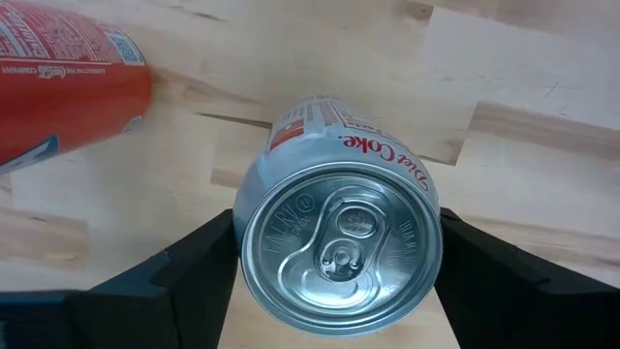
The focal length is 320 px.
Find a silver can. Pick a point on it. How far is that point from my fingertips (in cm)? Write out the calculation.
Where the fingertips would meet: pixel (341, 227), depth ≈ 10.9 cm
Silver can: pixel (339, 228), depth ≈ 8.0 cm
Forward = object depth − fingertip depth = 8.0 − 10.9 = -2.9 cm
Right of the fingertips ≈ -0.3 cm
Down from the fingertips ≈ -0.5 cm
Total distance = √(forward² + right² + down²) = √((-2.9)² + (-0.3)² + (-0.5)²) = 3.0 cm
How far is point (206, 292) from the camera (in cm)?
7.4
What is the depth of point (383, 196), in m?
0.08
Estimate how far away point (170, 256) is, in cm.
7.2
